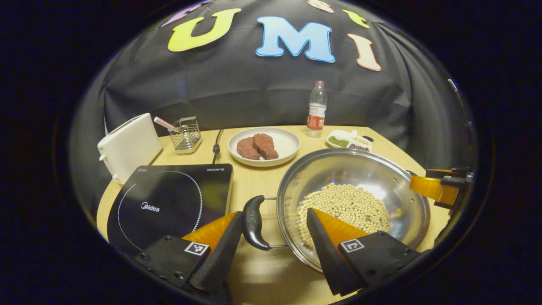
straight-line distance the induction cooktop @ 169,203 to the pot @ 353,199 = 34.3 centimeters
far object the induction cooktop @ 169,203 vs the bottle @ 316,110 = the bottle
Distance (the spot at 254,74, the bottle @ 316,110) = 30.4 centimeters
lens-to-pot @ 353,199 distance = 22.3 centimeters
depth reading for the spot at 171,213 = 15.1 centimeters
